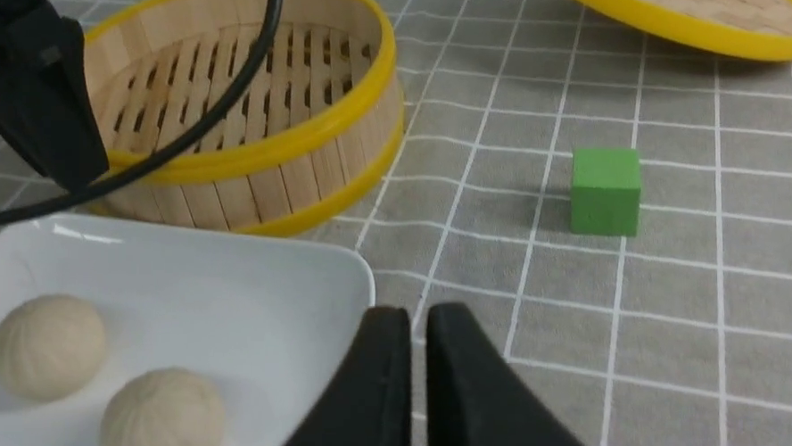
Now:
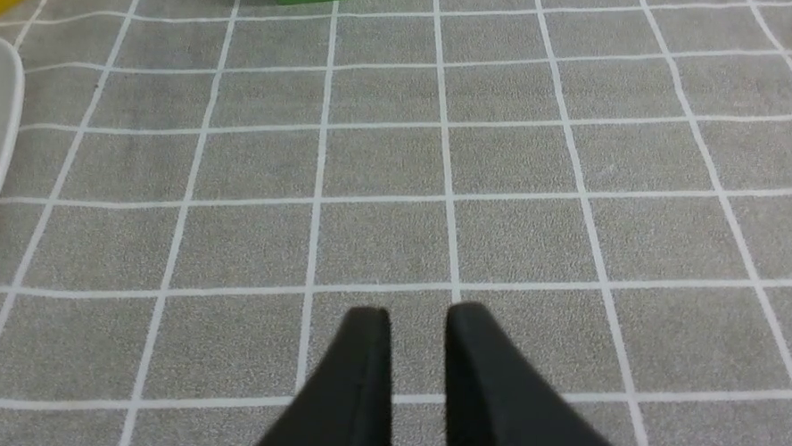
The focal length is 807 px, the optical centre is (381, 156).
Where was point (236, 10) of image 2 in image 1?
[534, 233]
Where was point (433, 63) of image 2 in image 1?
[714, 324]
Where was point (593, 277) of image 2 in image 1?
out of view
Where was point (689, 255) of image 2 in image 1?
out of view
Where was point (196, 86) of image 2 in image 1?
[499, 309]
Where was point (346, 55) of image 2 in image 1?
[632, 300]
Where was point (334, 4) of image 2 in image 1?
[622, 241]
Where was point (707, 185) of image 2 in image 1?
out of view
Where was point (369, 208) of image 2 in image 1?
out of view
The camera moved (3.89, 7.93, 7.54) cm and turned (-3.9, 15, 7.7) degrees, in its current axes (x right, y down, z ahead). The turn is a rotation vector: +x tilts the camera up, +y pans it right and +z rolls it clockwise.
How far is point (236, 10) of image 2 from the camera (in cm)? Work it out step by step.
In image 1: (534, 233)
Lens distortion: small
Without the rotation = (534, 233) rotated by (3.9, -15, -7.7) degrees = (326, 170)
Shift in y = 170 - 10 = 160 px
Pixels from centre = 170 - 156 = 14 px
Depth = (focal length * move down - pixels from centre * move ahead) / shift = (807 * 7.93 - 14 * 7.54) / 160 = (6399.51 - 105.56) / 160 = 6293.95 / 160 = 39.3 cm
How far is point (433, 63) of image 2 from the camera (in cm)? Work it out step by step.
In image 1: (714, 324)
Lens distortion: small
Without the rotation = (714, 324) rotated by (3.9, -15, -7.7) degrees = (499, 229)
Shift in y = 229 - 63 = 166 px
Pixels from centre = 229 - 156 = 73 px
Depth = (focal length * move down - pixels from centre * move ahead) / shift = (807 * 7.93 - 73 * 7.54) / 166 = (6399.51 - 550.42) / 166 = 5849.09 / 166 = 35.2 cm
